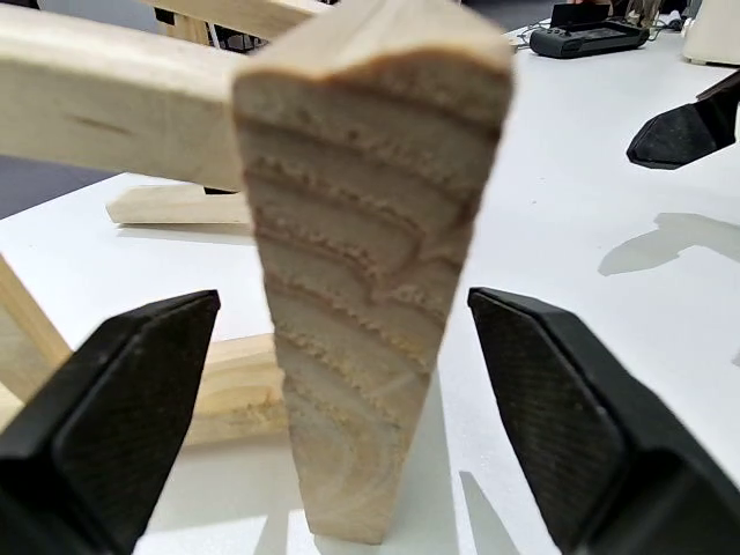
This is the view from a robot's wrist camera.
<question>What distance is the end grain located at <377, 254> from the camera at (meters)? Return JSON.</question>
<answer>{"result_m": 0.058}</answer>
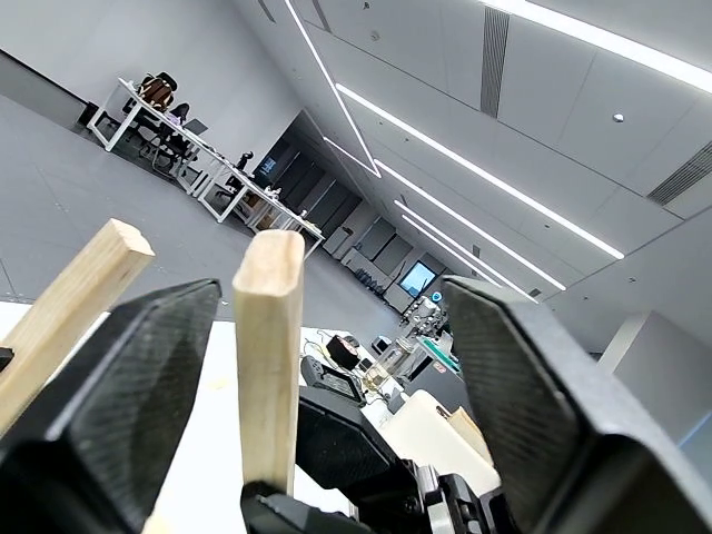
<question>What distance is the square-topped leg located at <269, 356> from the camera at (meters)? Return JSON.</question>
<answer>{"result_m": 0.092}</answer>
